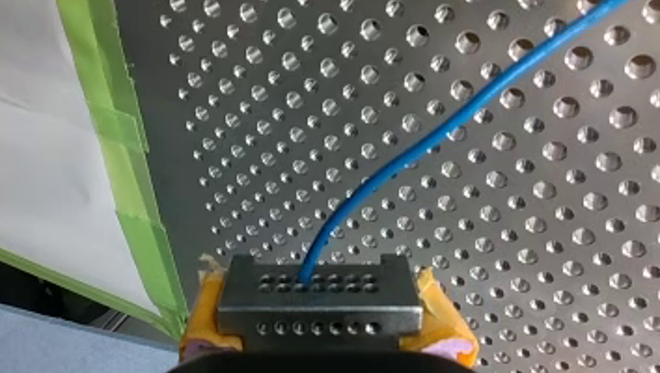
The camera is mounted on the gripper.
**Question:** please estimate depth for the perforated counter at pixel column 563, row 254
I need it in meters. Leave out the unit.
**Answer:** 0.261

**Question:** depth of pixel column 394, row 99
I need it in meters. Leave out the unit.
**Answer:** 0.256

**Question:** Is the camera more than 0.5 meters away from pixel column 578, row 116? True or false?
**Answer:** False.

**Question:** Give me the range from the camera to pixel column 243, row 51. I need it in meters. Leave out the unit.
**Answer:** 0.273

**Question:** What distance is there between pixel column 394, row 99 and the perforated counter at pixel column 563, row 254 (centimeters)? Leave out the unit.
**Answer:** 10.5

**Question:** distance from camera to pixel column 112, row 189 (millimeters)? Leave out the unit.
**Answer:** 395

